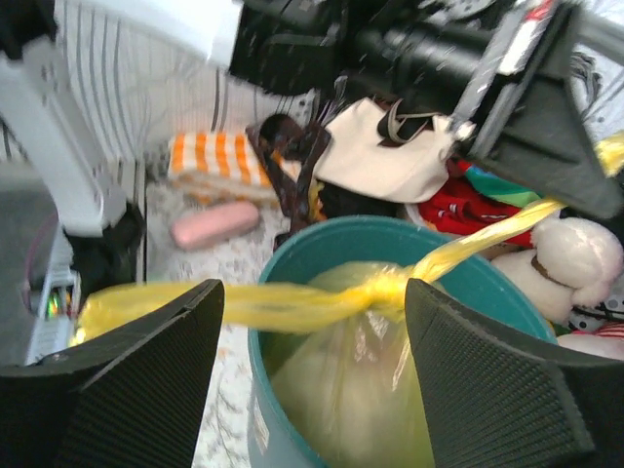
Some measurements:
Need to know how long the pink case at 214,224 is before moving on. A rough figure will do. Use a full sentence.
Measured along its longest side, the pink case at 214,224 is about 159 mm.
With the gripper opened to 100 mm, will the pink case at 214,224 fit between the fingers? True or false?
True.
So how far away from us is the pink case at 214,224 in this picture? A rough figure will do. Use a full sentence.
From where the picture was taken, the pink case at 214,224 is about 655 mm away.
Give me the range from the camera to the knot at 390,288. A rough figure will do. Use a full sentence.
The camera sees the knot at 390,288 at a depth of 244 mm.
What is the depth value of the bag at 361,390? A rough figure will do. Use a full sentence.
The bag at 361,390 sits 242 mm from the camera.
